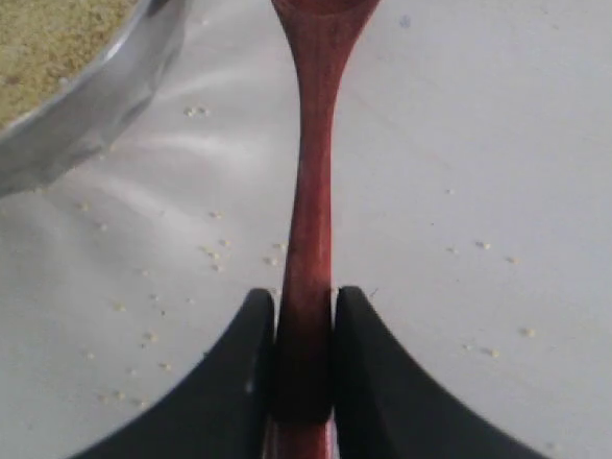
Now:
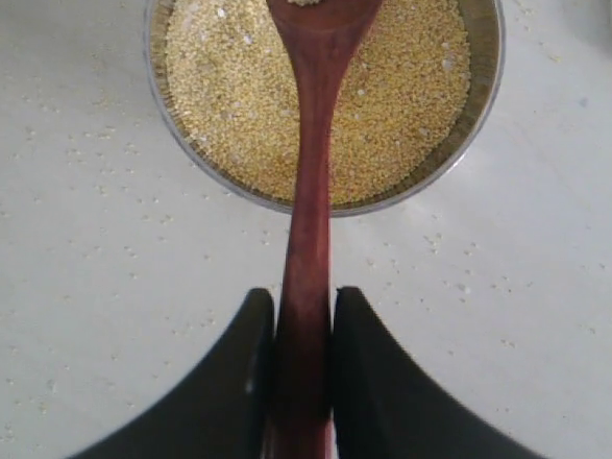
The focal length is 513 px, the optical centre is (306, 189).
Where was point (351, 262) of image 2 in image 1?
[85, 311]
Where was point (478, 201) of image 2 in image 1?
[277, 183]
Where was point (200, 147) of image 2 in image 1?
out of view
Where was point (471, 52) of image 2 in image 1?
out of view
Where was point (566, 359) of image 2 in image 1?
hidden
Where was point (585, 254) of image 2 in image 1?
[452, 233]
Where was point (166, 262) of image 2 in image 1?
out of view
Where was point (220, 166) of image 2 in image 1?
out of view
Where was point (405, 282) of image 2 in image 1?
[175, 328]
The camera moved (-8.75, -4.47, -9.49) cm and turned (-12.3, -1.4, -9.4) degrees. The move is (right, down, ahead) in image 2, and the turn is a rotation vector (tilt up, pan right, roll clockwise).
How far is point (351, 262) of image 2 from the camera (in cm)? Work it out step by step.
Same point in image 1: (85, 311)
Lens distortion: small
Without the rotation = (85, 311) rotated by (12.3, 1.4, 9.4) degrees = (96, 163)
Shift in x = 96 - 351 = -255 px
Pixels from centre = 96 - 306 = -210 px
Depth = (focal length × move right - pixels from centre × move ahead) / shift = (513 × (-8.75) - (-210) × (-9.49)) / (-255) = (-4488.75 - 1992.9) / (-255) = -6481.65 / (-255) = 25.4 cm
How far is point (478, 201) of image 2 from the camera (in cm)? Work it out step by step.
Same point in image 1: (277, 183)
Lens distortion: small
Without the rotation = (277, 183) rotated by (12.3, 1.4, 9.4) degrees = (300, 68)
Shift in x = 300 - 478 = -178 px
Pixels from centre = 300 - 306 = -6 px
Depth = (focal length × move right - pixels from centre × move ahead) / shift = (513 × (-8.75) - (-6) × (-9.49)) / (-178) = (-4488.75 - 56.94) / (-178) = -4545.69 / (-178) = 25.5 cm
